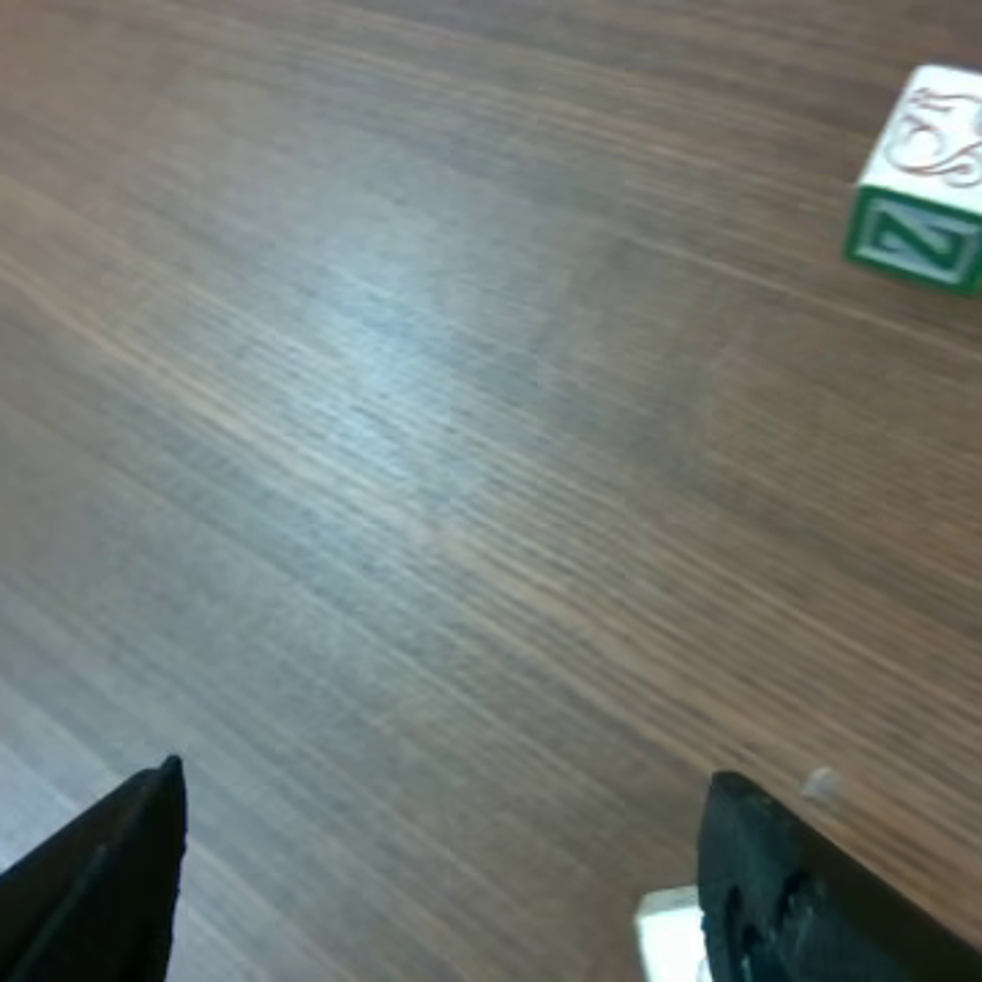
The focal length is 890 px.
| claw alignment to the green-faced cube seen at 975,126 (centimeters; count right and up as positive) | [11, 6] |
